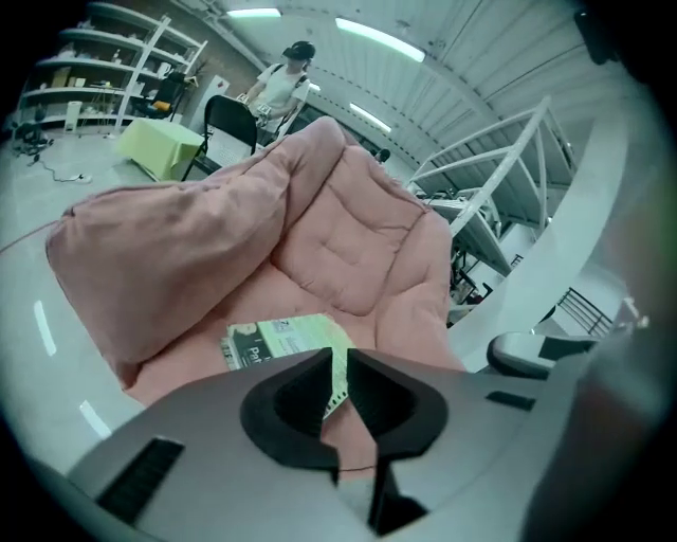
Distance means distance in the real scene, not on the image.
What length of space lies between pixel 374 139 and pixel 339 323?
5.553 metres

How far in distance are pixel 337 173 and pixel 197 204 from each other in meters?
0.442

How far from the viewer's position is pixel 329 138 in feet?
1.319

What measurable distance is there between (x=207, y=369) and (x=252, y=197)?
0.259 m

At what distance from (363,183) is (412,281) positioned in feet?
1.166

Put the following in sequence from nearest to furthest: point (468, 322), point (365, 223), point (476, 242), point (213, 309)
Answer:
point (213, 309) < point (365, 223) < point (468, 322) < point (476, 242)

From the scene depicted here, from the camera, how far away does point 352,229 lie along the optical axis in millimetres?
517

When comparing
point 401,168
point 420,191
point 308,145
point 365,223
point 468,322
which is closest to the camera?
point 308,145

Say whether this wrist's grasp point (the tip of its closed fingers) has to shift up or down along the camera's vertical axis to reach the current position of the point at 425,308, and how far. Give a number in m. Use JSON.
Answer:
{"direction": "down", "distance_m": 0.049}

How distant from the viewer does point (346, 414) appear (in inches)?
9.05

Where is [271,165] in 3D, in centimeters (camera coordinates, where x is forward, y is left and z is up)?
(29.2, 14.4, 22.6)

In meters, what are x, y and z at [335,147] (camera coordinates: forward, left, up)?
(0.432, 0.008, 0.389)

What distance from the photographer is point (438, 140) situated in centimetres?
271.7

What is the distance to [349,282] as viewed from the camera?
1.608ft

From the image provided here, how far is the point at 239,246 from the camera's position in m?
0.203

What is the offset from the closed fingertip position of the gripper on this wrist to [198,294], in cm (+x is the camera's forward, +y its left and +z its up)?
(3.8, 16.8, 2.6)

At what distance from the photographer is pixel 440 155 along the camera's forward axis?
1656 millimetres

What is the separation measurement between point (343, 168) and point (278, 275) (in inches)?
15.44

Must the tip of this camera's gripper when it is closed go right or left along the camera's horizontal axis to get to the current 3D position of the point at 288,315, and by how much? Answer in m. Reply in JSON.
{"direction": "left", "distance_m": 0.119}

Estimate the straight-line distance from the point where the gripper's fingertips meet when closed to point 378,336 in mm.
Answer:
341

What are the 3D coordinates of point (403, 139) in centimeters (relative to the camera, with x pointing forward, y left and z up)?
(352.0, -181.0, 365.9)

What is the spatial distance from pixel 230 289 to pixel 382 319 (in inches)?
15.18

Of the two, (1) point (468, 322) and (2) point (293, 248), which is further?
(1) point (468, 322)

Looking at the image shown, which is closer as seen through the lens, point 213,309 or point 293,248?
point 213,309

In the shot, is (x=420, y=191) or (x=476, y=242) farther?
(x=420, y=191)

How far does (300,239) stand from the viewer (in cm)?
43.8

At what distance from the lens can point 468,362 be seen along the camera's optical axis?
1.997ft
